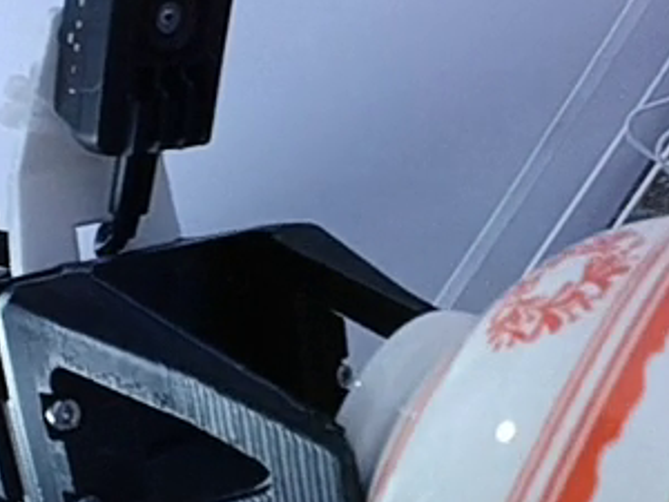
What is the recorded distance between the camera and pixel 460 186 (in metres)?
0.575

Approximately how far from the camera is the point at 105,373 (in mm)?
130

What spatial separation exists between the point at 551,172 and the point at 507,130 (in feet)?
0.161

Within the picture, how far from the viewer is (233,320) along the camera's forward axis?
0.638 feet

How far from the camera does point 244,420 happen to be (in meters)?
0.120

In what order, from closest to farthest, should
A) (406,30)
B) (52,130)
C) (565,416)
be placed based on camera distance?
(565,416), (52,130), (406,30)

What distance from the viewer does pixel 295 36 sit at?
53.6 cm

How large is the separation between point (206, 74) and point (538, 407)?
0.129 meters

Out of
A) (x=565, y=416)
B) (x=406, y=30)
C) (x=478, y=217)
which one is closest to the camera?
(x=565, y=416)

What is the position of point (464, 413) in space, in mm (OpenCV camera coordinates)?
(15, 18, 85)

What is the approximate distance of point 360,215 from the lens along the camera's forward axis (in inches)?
22.93

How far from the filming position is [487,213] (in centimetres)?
58.1

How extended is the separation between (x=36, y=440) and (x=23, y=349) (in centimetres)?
1.9

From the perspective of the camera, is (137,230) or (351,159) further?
(351,159)

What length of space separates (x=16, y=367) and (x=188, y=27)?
0.277 ft

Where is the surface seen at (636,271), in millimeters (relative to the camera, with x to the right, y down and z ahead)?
(34, 2, 81)

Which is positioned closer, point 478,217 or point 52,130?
point 52,130

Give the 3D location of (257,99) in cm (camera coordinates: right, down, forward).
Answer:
(-5.6, -11.1, 55.1)

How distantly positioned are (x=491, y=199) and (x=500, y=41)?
0.398 ft

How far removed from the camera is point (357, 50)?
540 millimetres

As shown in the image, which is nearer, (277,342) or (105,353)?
(105,353)

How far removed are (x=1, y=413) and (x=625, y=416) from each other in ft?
0.432

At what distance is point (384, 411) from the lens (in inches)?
4.56
